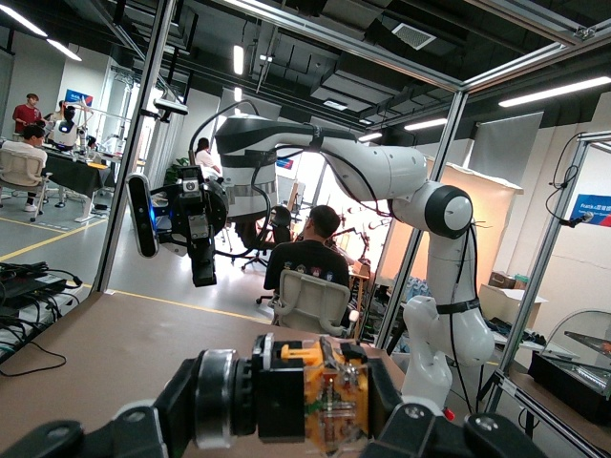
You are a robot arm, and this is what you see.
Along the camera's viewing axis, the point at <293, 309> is 2.18 meters out.
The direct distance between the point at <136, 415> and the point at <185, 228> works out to 0.44 meters.
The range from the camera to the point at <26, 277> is 1.12 meters.
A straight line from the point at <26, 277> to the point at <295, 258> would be 1.47 meters long.
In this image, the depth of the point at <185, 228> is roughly 0.53 meters.
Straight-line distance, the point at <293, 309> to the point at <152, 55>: 1.48 meters.
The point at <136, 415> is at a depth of 0.11 meters.
